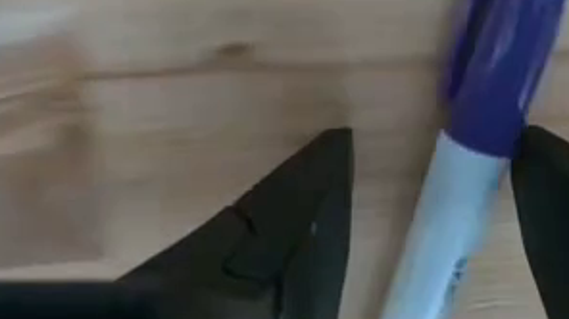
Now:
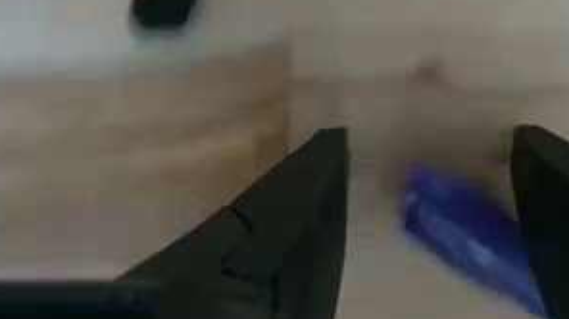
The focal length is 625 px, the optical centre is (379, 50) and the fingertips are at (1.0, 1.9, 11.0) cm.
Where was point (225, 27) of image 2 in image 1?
[1, 13]
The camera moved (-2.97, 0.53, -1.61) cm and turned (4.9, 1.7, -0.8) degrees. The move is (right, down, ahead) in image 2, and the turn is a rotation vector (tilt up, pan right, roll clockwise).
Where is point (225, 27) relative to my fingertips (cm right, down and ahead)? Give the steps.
In image 1: (1, 13)
Lens distortion: small
Without the rotation = (1, 13) rotated by (-4.9, -1.7, 0.8) degrees = (-24, 61)
Disparity in x = -24 - 225 = -249 px
Pixels from centre = -24 - 379 = -403 px
Depth = (focal length × move right - pixels from centre × move ahead) / disparity = (625 × (-2.97) - (-403) × (-1.61)) / (-249) = (-1856.25 - 648.83) / (-249) = -2505.08 / (-249) = 10.1 cm
Right of the camera = (x - centre x) × depth / focal length = (225 - 379) × 10.1 / 625 = -2.5 cm
Down from the camera = (y - centre y) × depth / focal length = (27 - 50) × 10.1 / 625 = -0.4 cm
Offset = (right, down, depth) - fingertips = (-2.5, -0.4, 10.1) - (1.0, 1.9, 11.0) = (-3.5, -2.3, -0.9) cm
If I closed now, would that point be between the fingertips? no
